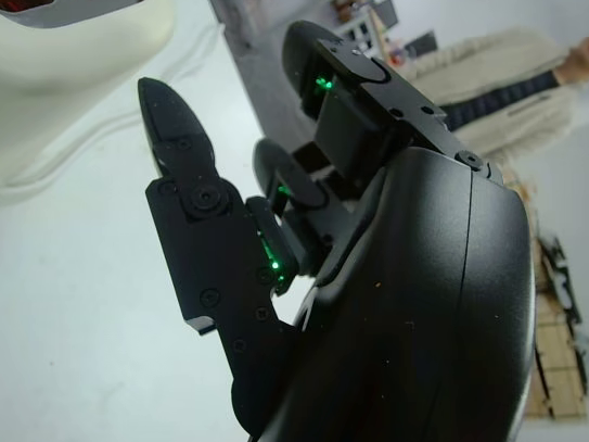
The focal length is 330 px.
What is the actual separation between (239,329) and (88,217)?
24.2cm

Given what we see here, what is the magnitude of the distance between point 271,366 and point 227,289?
0.062 ft

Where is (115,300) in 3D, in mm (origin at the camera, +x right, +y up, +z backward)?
(-141, -62, -259)

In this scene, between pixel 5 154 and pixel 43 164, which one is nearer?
pixel 5 154

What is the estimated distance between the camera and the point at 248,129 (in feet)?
1.537

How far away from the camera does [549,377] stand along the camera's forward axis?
2.342 metres

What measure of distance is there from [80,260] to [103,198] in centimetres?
5.4

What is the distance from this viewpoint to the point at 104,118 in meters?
0.287

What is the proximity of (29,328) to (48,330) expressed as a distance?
11mm

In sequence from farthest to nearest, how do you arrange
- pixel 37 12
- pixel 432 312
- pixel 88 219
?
pixel 88 219, pixel 37 12, pixel 432 312

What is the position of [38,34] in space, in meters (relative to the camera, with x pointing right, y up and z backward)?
(-0.075, 0.055, -0.095)

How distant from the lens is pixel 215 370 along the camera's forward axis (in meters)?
0.321

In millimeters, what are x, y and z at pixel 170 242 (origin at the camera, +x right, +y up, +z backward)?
(-29, -5, -76)

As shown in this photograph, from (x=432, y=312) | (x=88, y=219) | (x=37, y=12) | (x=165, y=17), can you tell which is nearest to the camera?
(x=432, y=312)

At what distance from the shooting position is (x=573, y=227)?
2.556 metres

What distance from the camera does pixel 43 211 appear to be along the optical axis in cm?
23.3

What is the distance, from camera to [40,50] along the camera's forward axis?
0.316 feet

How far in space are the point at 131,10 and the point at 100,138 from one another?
0.598 feet

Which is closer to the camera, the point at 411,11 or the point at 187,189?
the point at 187,189

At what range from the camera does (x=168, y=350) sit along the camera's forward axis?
0.286 m

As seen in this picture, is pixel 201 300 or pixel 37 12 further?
pixel 37 12

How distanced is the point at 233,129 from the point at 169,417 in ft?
1.090

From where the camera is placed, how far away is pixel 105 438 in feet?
0.749
